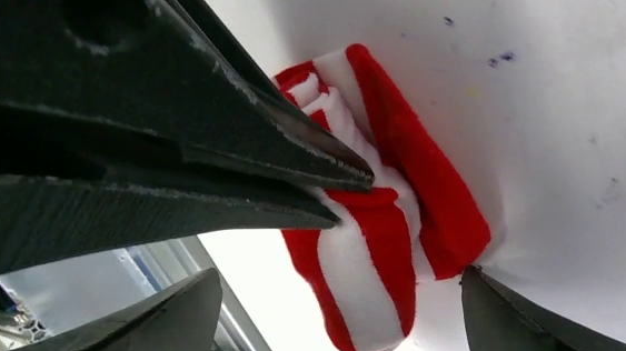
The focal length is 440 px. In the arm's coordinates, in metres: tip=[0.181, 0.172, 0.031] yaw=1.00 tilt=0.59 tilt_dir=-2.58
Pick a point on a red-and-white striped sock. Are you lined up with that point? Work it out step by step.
Red-and-white striped sock: at (406, 232)
Where the gripper would land: (375, 245)
Offset right in the image ≈ 0.022 m
Offset up in the image ≈ 0.030 m
Image right, in the arm's axes = (cos(yaw), sin(yaw)) = (cos(1.00), sin(1.00)) = (0.540, 0.841)
Image up, in the arm's axes = (-sin(yaw), cos(yaw)) = (-0.841, 0.540)
Move = offset right × image right + offset up × image up = 0.022 × (0.540, 0.841) + 0.030 × (-0.841, 0.540) = (-0.013, 0.035) m
Goal = tip + move = (0.181, 0.172) + (-0.013, 0.035) = (0.168, 0.207) m
Length of the move = √((-0.013)² + 0.035²) = 0.037 m
Lined up (within 0.02 m)? 0.037 ≥ 0.02, so no
